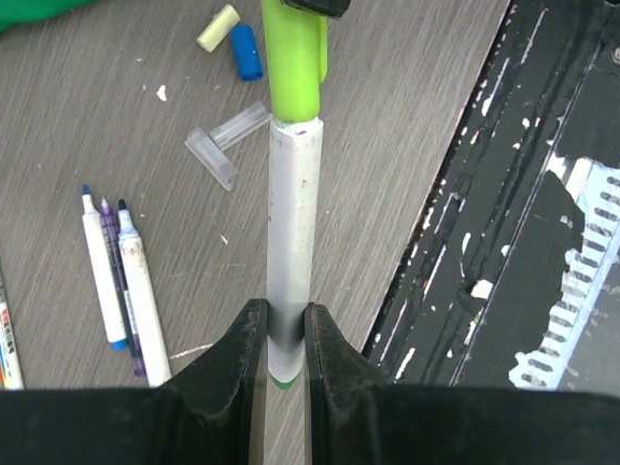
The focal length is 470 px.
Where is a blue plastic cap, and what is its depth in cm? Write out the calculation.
Pixel: (242, 32)
Edge pixels: (238, 25), (252, 80)
Size in the image = sqrt((252 - 238)^2 + (80 - 25)^2) = 57 px
Physical size: about 3.6 cm
Depth = focal length * physical size / size in the image = 470 * 3.6 / 57 = 29.7 cm
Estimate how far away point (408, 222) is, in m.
0.311
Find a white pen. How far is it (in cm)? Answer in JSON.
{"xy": [4, 336], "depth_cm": 30.9}
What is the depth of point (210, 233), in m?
0.313
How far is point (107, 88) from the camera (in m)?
0.310
